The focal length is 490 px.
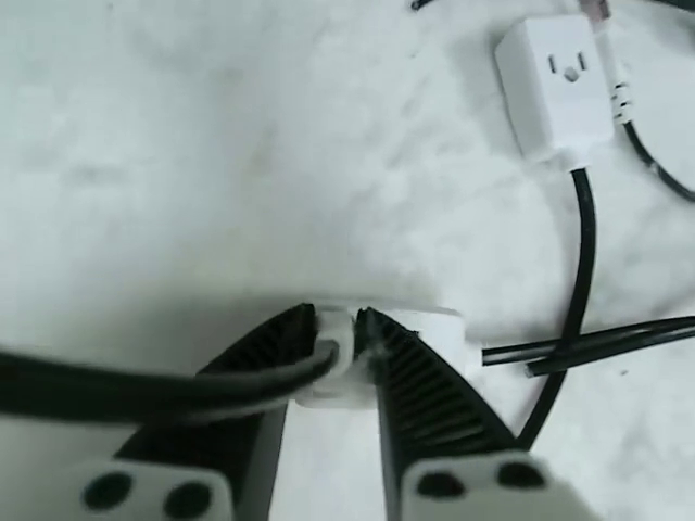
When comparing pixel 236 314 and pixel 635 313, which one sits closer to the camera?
pixel 236 314

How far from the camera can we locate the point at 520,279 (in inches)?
6.76

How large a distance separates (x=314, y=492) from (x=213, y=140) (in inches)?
4.46

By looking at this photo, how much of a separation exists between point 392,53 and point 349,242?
7.5 cm

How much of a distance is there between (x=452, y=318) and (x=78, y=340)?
0.357ft

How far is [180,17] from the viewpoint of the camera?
0.167 metres

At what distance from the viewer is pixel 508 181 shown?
0.180 meters

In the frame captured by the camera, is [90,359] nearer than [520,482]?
No

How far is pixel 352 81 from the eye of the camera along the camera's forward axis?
0.175 metres

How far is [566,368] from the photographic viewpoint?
6.46 inches

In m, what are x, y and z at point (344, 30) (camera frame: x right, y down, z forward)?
(-0.005, -0.084, 0.179)

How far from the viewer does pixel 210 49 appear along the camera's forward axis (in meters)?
0.167

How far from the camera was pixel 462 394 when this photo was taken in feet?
0.332

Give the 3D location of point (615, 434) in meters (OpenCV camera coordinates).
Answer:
(0.087, 0.059, 0.166)

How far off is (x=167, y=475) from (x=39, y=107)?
0.130 metres

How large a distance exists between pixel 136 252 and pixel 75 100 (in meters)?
0.053

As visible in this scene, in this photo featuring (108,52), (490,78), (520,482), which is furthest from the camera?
(490,78)

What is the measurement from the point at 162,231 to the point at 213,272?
0.78 inches

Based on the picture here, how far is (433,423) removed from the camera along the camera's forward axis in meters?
0.094

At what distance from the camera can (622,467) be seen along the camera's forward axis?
164 mm

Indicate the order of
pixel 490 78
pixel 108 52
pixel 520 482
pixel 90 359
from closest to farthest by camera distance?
pixel 520 482, pixel 90 359, pixel 108 52, pixel 490 78

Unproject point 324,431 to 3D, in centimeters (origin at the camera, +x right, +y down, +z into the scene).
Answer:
(-1.0, 5.1, 14.7)

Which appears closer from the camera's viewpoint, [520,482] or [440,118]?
[520,482]
